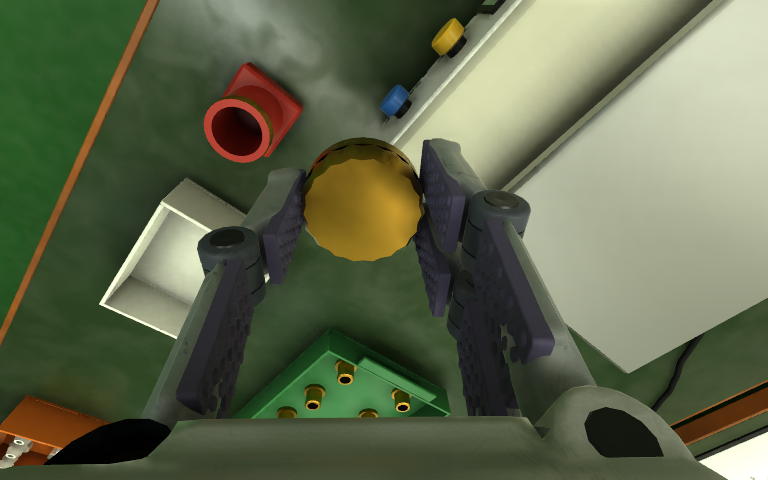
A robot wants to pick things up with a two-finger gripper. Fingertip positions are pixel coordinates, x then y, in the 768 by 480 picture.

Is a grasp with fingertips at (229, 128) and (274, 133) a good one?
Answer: No

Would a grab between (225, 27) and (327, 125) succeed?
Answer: No

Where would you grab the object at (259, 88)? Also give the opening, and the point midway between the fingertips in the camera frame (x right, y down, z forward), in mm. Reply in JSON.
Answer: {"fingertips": [[208, 85], [291, 147]], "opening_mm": 59, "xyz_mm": [-84, -78, 230]}

